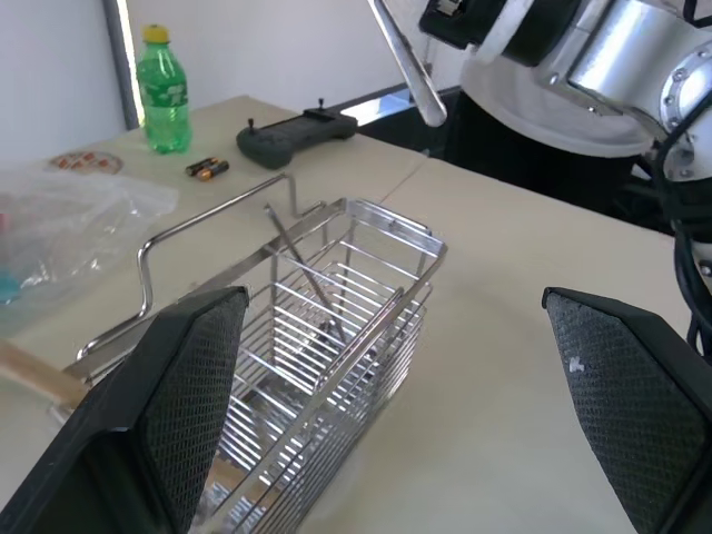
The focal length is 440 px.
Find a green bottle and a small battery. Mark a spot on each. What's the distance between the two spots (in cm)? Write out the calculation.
Green bottle: at (165, 92), depth ≈ 57.5 cm
Small battery: at (208, 170), depth ≈ 58.0 cm
Offset across the image ≈ 11.7 cm
Depth offset = 58.0 - 57.5 = 0.5 cm
Straight-line distance = √(offset across the image² + depth offset²) = √(11.7² + 0.5²) = 11.7 cm
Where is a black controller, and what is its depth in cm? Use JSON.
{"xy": [296, 129], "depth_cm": 67.8}
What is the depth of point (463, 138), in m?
0.915
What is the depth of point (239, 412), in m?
0.302
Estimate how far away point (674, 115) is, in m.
0.215
